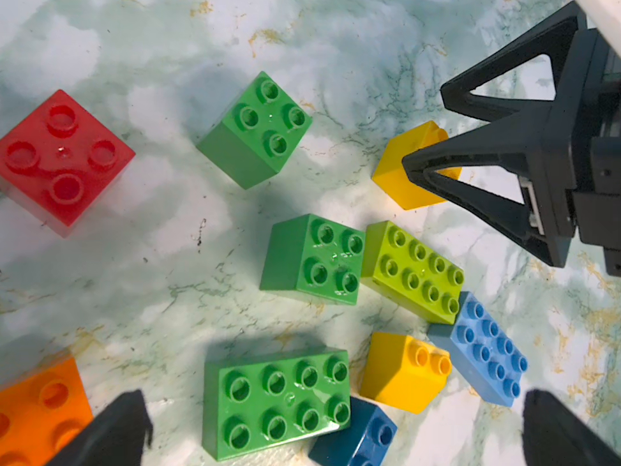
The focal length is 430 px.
Compare the depth of the red square and the blue brick at (351, 452); which is closer to the camera?
The red square
Depth estimate for the green square brick at (253, 140), please. A rough figure will do.
Approximately 0.18 metres
Give me the width of the green square brick at (253, 140), please. A rough figure will do.
Approximately 0.03 metres
Between the green square brick at (253, 140) and the red square at (53, 165), how far is it? A rough figure will do.
Approximately 0.07 metres
